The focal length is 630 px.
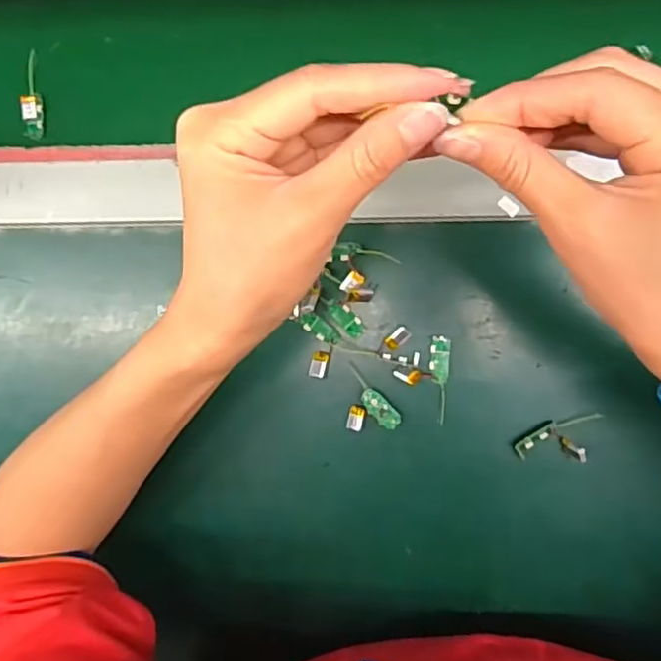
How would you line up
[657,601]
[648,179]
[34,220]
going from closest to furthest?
1. [648,179]
2. [657,601]
3. [34,220]

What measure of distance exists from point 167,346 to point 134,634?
16.5 cm

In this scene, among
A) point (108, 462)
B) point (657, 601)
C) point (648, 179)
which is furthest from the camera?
point (657, 601)

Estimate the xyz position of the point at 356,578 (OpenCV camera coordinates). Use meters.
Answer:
(0.017, 0.156, 0.399)

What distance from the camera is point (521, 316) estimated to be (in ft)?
1.230

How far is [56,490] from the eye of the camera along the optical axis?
301mm

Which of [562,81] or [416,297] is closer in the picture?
[562,81]

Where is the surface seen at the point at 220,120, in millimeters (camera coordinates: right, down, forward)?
(-36, -68, 204)

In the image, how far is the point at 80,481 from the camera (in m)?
0.299

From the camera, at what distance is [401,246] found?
38.2 centimetres

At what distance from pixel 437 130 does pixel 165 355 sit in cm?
13.3

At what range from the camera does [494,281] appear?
0.377 m

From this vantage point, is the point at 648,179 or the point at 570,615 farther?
the point at 570,615

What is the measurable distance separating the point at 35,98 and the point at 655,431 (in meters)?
0.432

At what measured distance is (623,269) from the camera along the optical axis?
7.98 inches

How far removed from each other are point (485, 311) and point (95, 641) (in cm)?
26.8

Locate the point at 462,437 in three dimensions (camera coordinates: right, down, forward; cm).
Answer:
(8.0, 6.5, 38.1)

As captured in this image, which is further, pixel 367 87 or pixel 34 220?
pixel 34 220

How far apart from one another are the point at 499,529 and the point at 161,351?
0.244 metres

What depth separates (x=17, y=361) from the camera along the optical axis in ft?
1.351

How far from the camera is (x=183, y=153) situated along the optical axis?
21.2cm

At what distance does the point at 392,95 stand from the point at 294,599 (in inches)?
12.76

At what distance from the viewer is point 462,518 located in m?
0.386
